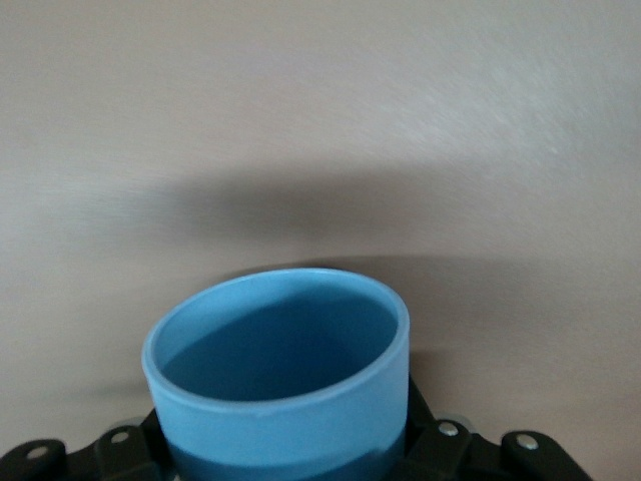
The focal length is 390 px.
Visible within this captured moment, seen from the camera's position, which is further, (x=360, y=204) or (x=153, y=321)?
(x=153, y=321)

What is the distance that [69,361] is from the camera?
0.615 feet

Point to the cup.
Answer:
(280, 396)

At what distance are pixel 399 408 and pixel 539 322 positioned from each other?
0.082 m

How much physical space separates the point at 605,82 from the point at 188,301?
0.165 meters

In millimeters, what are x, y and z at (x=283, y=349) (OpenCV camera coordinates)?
(-16, 43, 155)

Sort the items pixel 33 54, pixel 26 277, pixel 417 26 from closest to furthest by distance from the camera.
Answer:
pixel 417 26 → pixel 33 54 → pixel 26 277

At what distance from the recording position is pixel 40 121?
0.164m

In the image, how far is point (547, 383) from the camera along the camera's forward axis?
0.517 feet

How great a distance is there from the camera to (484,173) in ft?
0.475

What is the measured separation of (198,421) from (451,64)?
13.9 cm

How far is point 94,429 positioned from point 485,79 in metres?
0.238

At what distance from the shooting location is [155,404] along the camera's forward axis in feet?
0.344

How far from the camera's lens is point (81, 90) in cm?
15.9

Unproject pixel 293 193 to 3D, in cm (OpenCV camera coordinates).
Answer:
(-1.2, -1.9, 15.6)

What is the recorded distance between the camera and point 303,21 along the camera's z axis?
0.143 meters

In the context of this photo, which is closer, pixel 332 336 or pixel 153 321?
pixel 332 336

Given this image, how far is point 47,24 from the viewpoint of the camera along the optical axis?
0.511 feet
